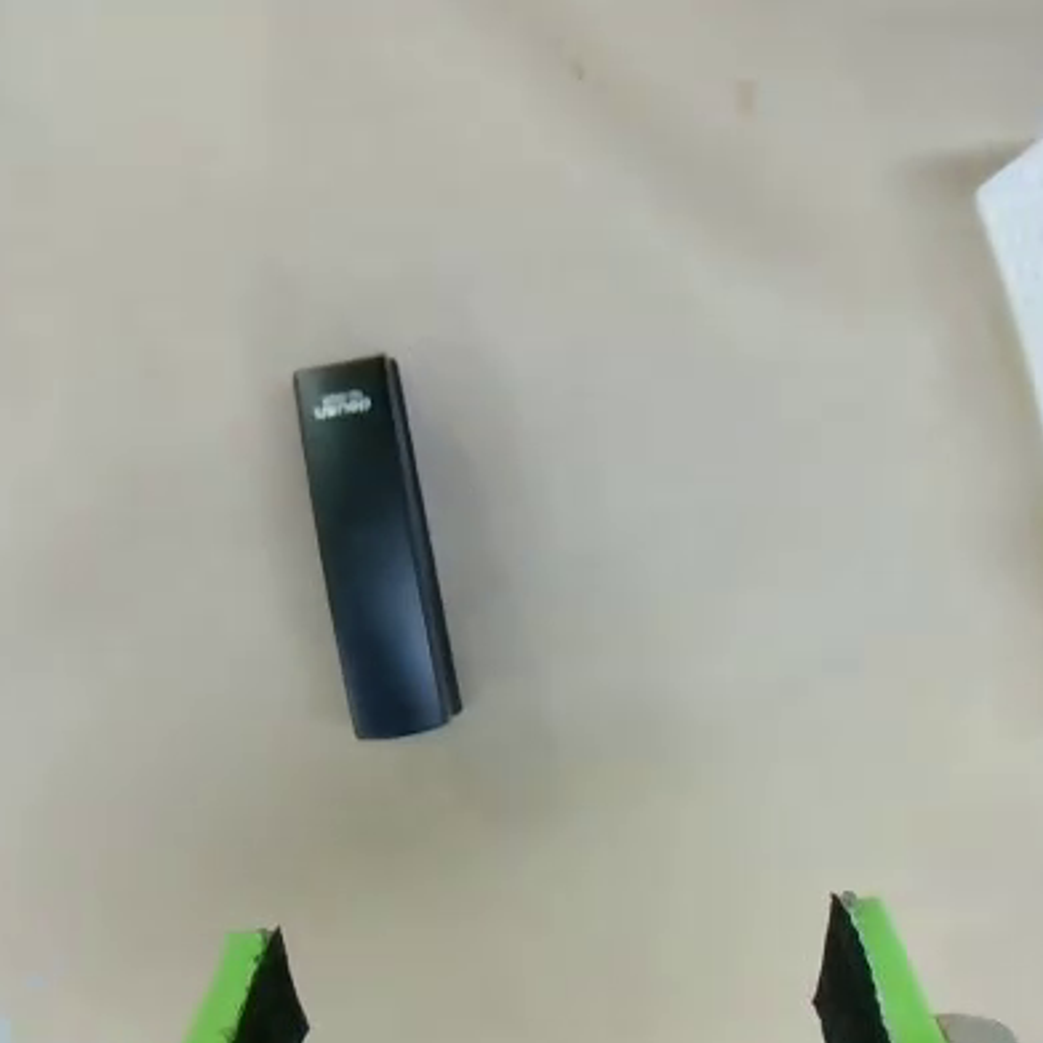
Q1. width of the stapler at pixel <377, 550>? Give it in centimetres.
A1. I'd put it at 3.2 cm.

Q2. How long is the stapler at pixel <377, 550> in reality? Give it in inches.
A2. Around 4.3 in, longest side.

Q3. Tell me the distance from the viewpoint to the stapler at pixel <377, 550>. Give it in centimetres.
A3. Maybe 27.3 cm.

